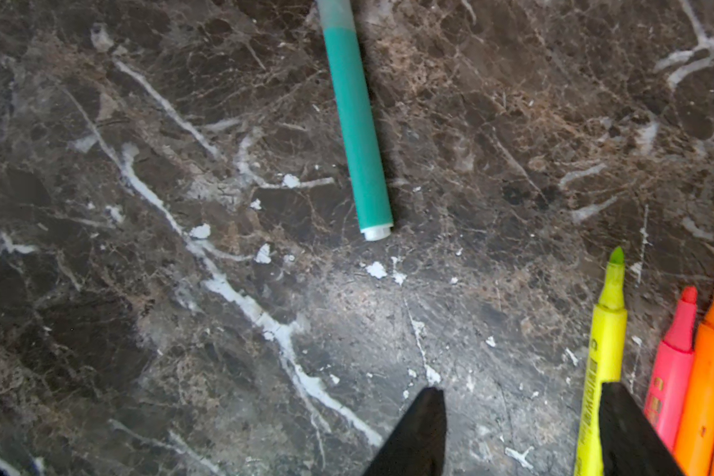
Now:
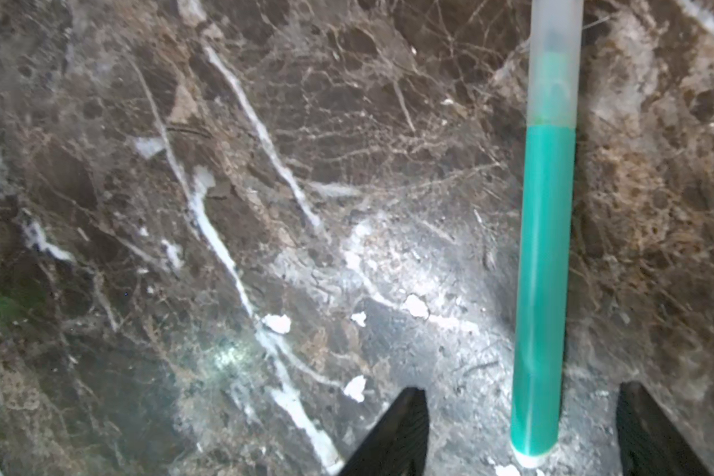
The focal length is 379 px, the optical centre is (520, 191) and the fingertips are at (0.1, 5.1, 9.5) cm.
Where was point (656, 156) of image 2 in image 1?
[408, 35]
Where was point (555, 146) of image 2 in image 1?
[341, 40]
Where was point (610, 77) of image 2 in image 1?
out of view
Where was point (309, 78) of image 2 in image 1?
[191, 59]
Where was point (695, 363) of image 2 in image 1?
[463, 148]
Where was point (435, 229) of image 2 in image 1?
[292, 125]
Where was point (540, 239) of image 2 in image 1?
[345, 96]
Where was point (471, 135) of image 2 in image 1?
[300, 59]
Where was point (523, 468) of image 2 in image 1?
[383, 260]
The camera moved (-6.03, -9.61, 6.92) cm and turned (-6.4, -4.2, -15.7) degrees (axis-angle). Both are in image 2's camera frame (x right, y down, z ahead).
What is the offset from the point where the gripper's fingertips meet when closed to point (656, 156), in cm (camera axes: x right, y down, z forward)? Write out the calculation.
In image 1: (408, 35)
Lens distortion: small
With the camera's turn undone = (408, 35) rotated by (6.4, 4.2, 15.7) degrees = (486, -36)
Shift in y = -36 - 156 = -192 px
Pixels from centre = -36 - 191 = -227 px
Depth = (focal length · move down - pixels from centre · move ahead) / shift = (379 · (-9.61) - (-227) · 6.92) / (-192) = (-3642.19 - (-1570.84)) / (-192) = -2071.35 / (-192) = 10.8 cm
Right of the camera = (x - centre x) · depth / focal length = (656 - 520) · 10.8 / 379 = 3.9 cm
Down from the camera = (y - centre y) · depth / focal length = (156 - 191) · 10.8 / 379 = -1.0 cm
From the fingertips = (right, down, depth) - fingertips = (3.9, -1.0, 10.8) - (0.1, 5.1, 9.5) = (3.8, -6.1, 1.3) cm
Between the fingers? no
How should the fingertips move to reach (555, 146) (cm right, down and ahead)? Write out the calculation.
In image 1: (341, 40)
Lens distortion: small
With the camera's turn undone = (341, 40) rotated by (6.4, 4.2, 15.7) degrees = (418, -47)
Shift in y = -47 - 146 = -193 px
Pixels from centre = -47 - 191 = -238 px
Depth = (focal length · move down - pixels from centre · move ahead) / shift = (379 · (-9.61) - (-238) · 6.92) / (-193) = (-3642.19 - (-1646.96)) / (-193) = -1995.23 / (-193) = 10.3 cm
Right of the camera = (x - centre x) · depth / focal length = (555 - 520) · 10.3 / 379 = 1.0 cm
Down from the camera = (y - centre y) · depth / focal length = (146 - 191) · 10.3 / 379 = -1.2 cm
From the fingertips = (right, down, depth) - fingertips = (1.0, -1.2, 10.3) - (0.1, 5.1, 9.5) = (0.9, -6.3, 0.8) cm
Between the fingers? no
